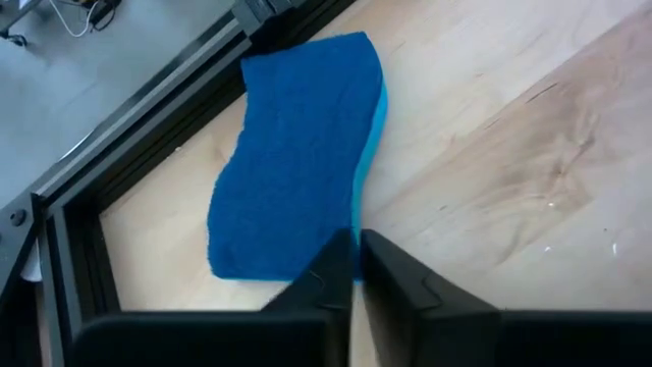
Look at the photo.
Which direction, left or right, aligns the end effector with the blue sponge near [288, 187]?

Left

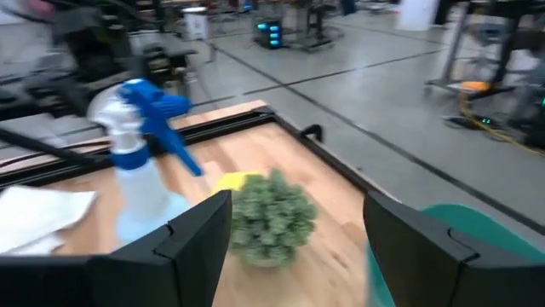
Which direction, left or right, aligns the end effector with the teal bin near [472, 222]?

Right

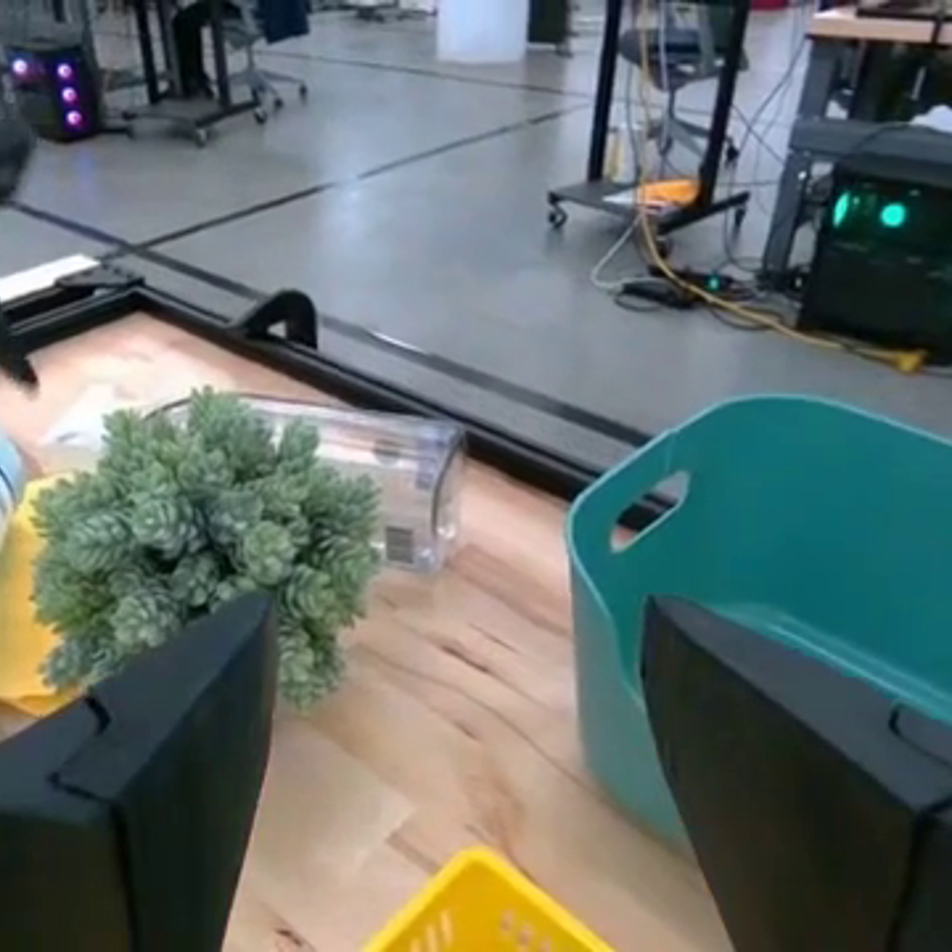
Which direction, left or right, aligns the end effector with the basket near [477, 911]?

Right

